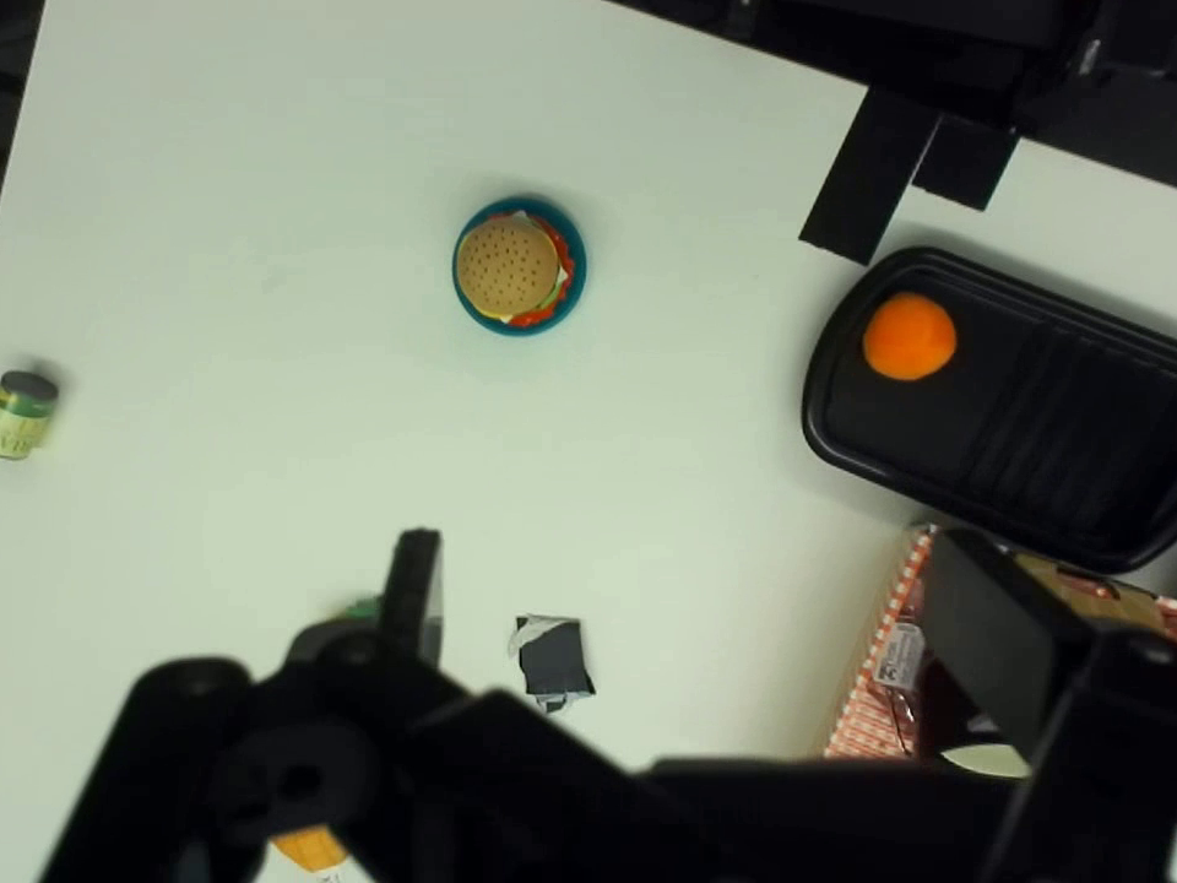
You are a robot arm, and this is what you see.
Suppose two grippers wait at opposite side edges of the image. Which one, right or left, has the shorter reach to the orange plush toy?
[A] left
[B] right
[B] right
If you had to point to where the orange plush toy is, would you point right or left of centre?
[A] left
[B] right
[B] right
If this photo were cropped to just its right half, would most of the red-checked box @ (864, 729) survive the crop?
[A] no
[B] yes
[B] yes
